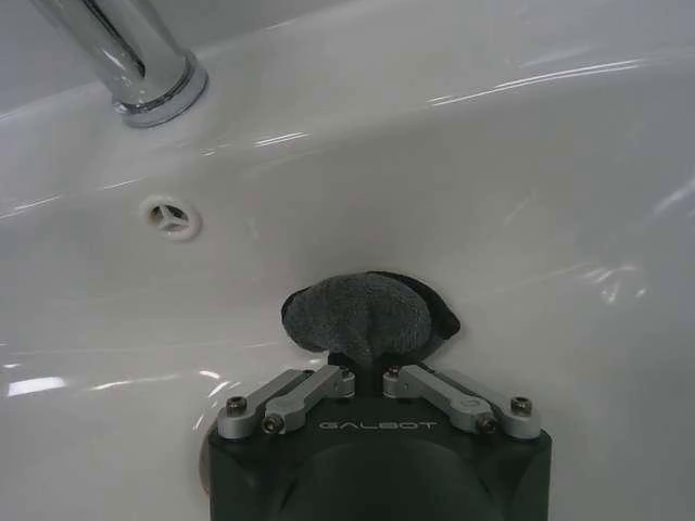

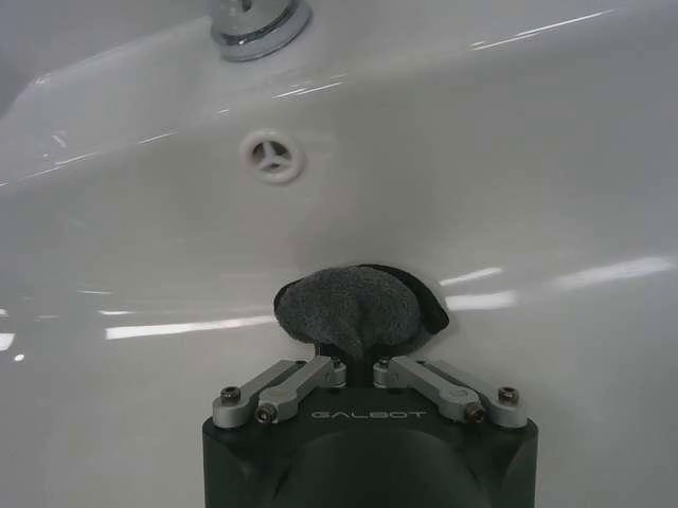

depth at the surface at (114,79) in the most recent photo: 0.227 meters.
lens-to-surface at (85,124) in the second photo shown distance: 0.216 meters.
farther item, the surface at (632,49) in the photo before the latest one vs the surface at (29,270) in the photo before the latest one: The surface at (29,270) in the photo before the latest one.
